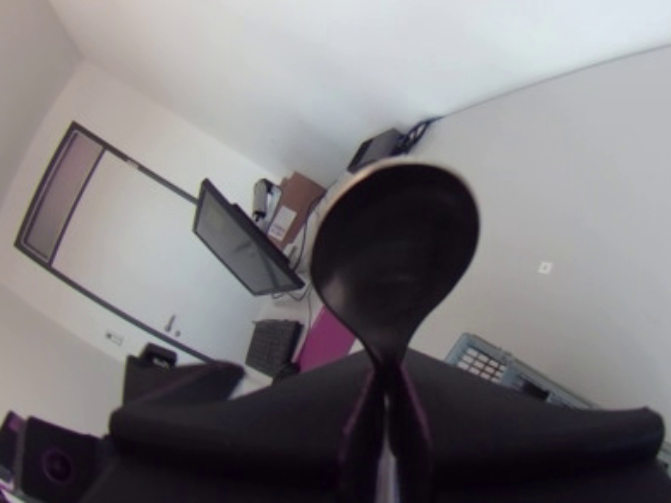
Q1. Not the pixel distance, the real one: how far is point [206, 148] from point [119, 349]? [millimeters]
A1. 1642

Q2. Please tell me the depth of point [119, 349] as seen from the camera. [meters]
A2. 2.598

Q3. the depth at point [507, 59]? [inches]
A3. 24.6

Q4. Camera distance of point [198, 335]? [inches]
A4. 109.5

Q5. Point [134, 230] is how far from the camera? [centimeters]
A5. 260.1

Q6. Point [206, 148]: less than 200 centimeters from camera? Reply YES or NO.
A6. NO.

